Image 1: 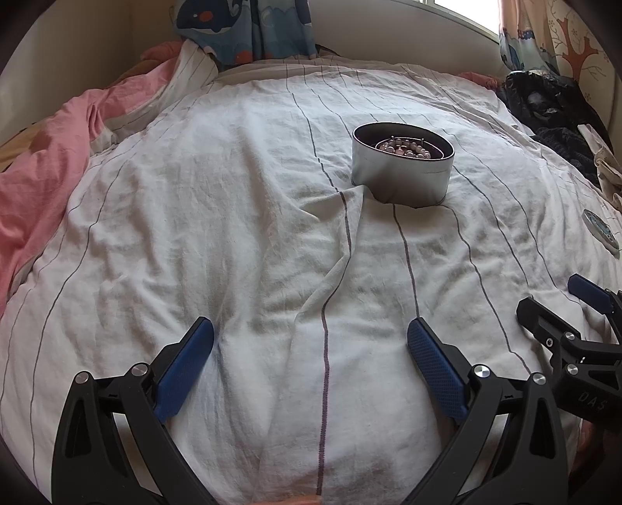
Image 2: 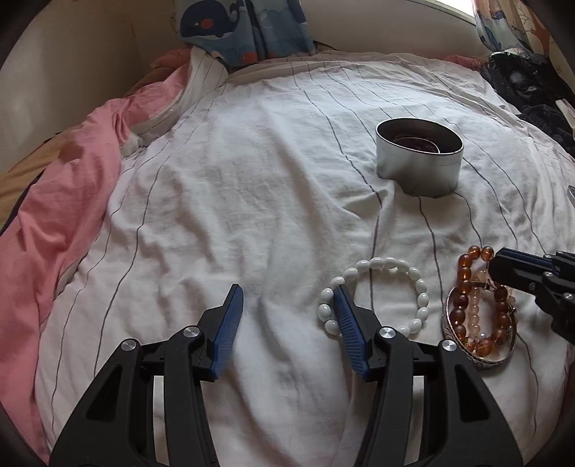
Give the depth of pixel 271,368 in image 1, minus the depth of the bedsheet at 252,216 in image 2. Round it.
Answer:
-8 centimetres
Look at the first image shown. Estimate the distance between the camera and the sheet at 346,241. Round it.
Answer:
14 centimetres
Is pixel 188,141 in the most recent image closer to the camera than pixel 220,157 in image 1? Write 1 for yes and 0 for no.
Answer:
0
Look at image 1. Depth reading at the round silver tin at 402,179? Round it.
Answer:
17 centimetres
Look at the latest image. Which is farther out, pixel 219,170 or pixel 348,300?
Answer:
Pixel 219,170
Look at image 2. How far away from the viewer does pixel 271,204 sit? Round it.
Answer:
18 centimetres
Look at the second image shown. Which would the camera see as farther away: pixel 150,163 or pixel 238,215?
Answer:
Pixel 150,163
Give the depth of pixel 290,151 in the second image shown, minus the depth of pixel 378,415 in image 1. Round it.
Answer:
14 centimetres
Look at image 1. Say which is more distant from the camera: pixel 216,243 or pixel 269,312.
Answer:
Pixel 216,243
